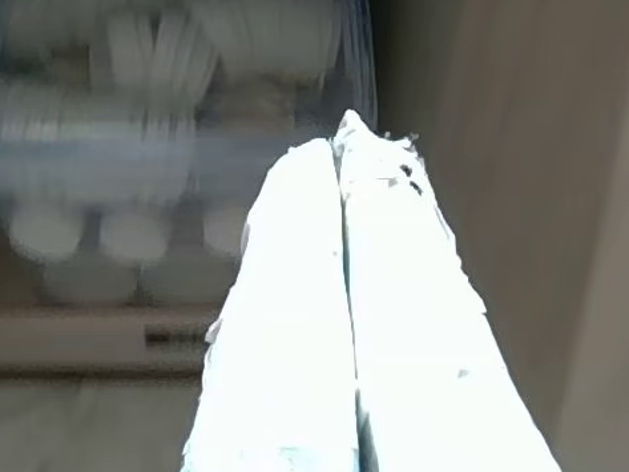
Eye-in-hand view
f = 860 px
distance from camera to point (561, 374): 0.36 m.
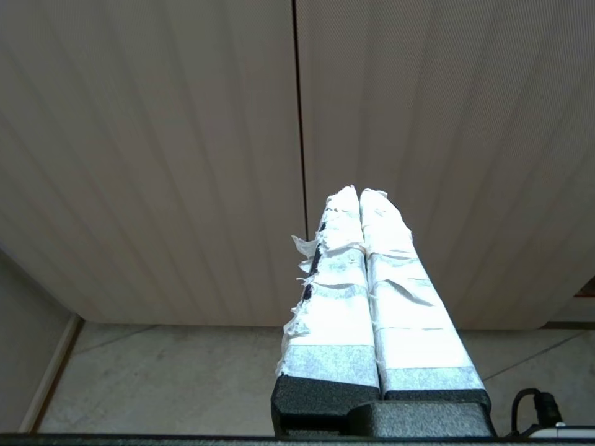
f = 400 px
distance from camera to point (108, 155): 0.43 m.
